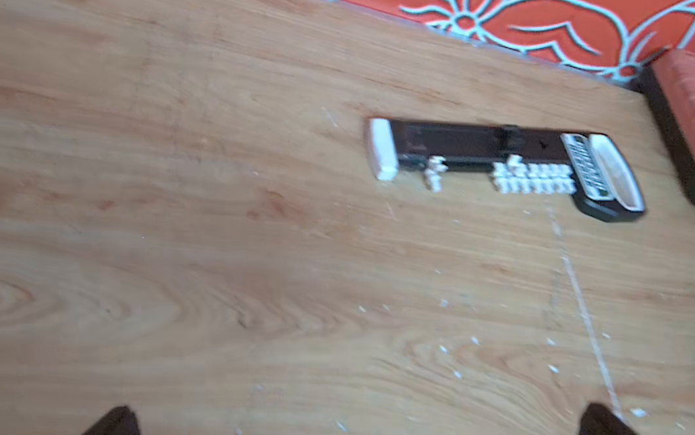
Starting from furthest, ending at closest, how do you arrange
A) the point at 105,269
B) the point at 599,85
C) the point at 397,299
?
the point at 599,85 > the point at 397,299 > the point at 105,269

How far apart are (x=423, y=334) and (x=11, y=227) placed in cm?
27.6

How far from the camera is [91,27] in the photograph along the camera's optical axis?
369 millimetres

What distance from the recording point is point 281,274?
0.311 metres

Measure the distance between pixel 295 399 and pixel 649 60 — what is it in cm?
55.5

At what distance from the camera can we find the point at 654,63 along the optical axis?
0.516m

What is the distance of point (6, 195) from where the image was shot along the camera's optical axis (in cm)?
29.0

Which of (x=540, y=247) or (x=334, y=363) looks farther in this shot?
(x=540, y=247)

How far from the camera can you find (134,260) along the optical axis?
29.1 cm

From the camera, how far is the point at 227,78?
37.9 centimetres

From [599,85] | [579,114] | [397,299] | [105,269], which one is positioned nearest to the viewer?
[105,269]

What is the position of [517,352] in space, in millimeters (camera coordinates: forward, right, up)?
(329, 125, -91)

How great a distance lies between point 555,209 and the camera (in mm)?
403

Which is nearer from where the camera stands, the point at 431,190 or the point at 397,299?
the point at 397,299

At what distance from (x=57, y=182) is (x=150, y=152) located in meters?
0.061

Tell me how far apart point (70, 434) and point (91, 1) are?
1.068ft

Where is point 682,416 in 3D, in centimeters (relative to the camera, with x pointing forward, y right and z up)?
(33.9, 25.4, -14.0)

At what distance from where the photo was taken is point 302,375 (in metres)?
0.285

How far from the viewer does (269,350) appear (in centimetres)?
28.7

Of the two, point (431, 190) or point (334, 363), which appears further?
point (431, 190)

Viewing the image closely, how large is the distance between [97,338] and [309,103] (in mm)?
231

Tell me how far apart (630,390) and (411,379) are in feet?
0.578

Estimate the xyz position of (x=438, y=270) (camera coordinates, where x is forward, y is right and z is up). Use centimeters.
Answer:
(34.3, 7.1, -3.7)
